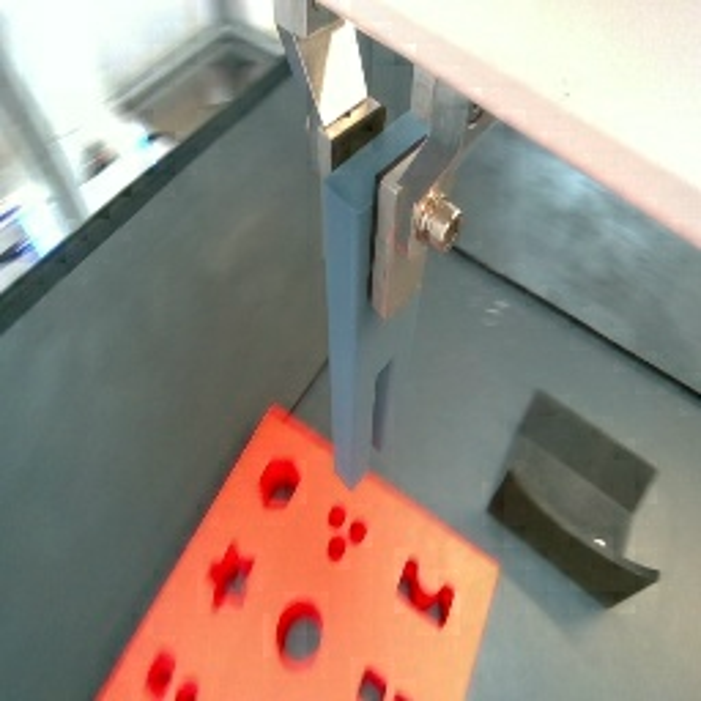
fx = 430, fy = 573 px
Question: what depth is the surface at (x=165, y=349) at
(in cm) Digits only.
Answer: 38.4

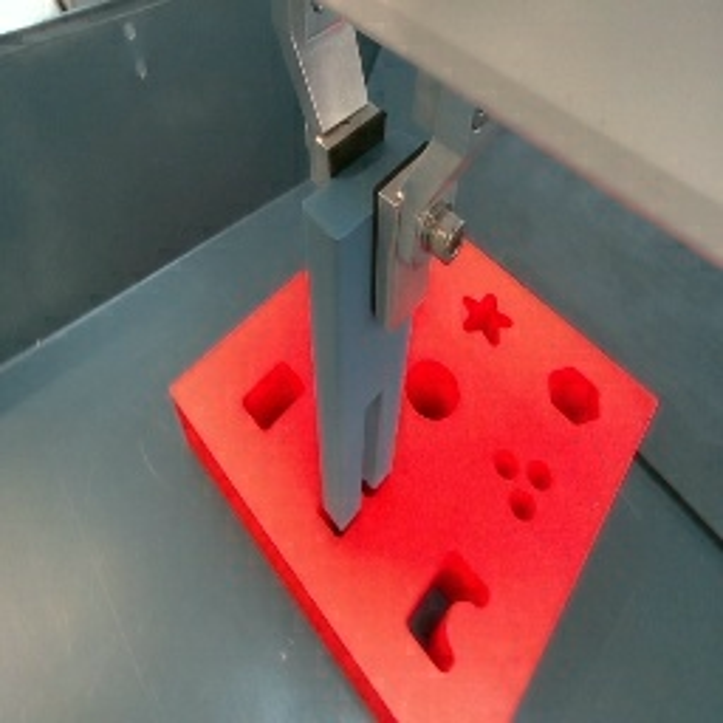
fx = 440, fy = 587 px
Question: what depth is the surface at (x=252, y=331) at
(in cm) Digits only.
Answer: 29.9

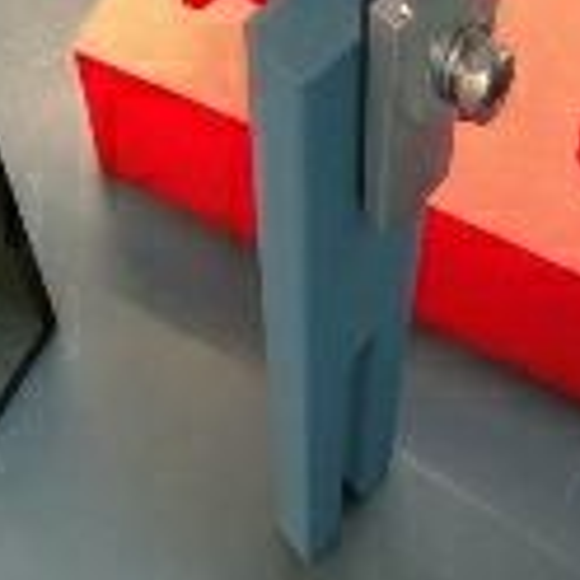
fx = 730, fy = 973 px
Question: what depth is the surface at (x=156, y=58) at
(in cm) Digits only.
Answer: 25.5

